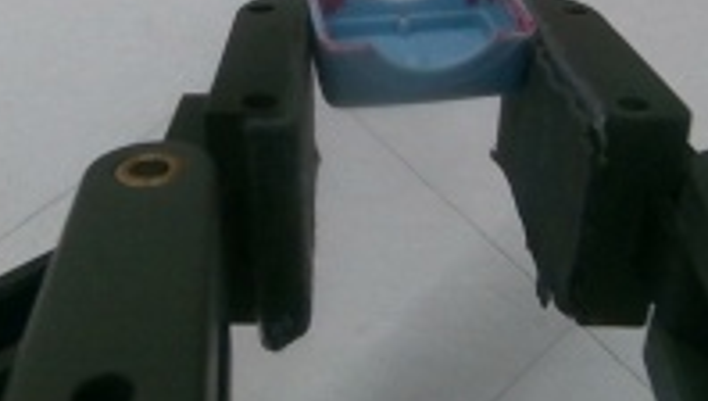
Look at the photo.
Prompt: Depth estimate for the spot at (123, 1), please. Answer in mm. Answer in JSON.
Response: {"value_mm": 195}

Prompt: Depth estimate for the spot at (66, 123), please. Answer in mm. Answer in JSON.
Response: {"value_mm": 179}

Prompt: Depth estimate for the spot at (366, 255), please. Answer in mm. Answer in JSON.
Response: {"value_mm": 154}

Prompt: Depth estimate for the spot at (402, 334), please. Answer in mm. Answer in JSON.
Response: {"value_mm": 146}

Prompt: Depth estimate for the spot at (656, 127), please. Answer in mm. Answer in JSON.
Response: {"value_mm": 70}

